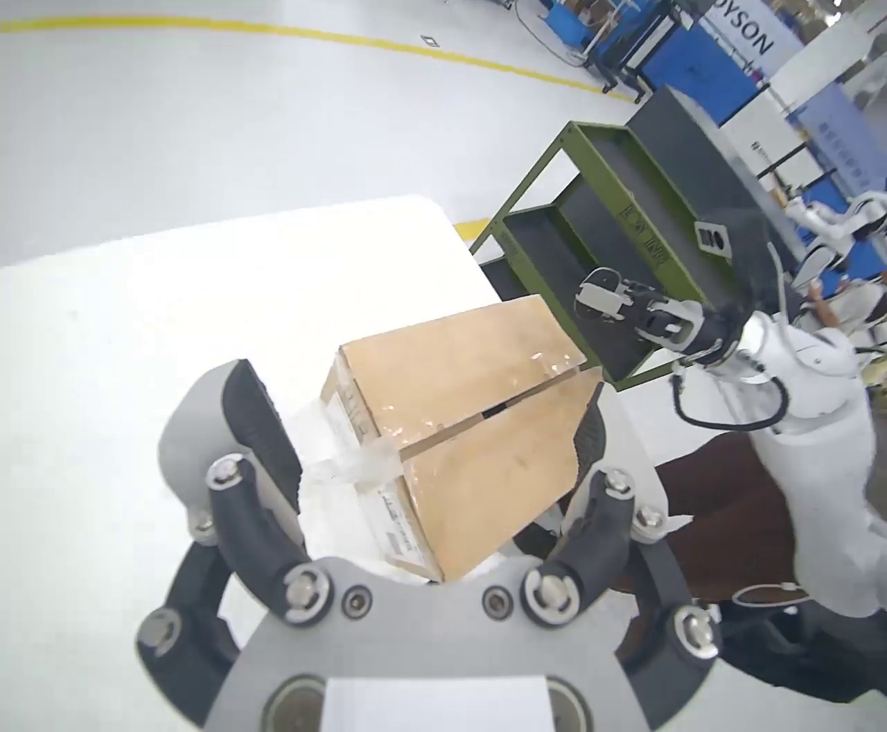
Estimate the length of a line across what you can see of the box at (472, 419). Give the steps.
True span: about 24.0 cm
Edges: (435, 320), (516, 532)
Apparent span = sqrt((516 - 435)^2 + (532 - 320)^2) = 227 px
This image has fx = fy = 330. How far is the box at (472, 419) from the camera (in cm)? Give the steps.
Depth = focal length * true span / apparent span = 330 * 24.0 / 227 = 34.9 cm
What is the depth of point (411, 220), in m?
0.654
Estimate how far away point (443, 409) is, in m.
0.333
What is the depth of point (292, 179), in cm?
137.1
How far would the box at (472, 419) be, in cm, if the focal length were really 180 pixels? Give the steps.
Depth = focal length * true span / apparent span = 180 * 24.0 / 227 = 19.0 cm
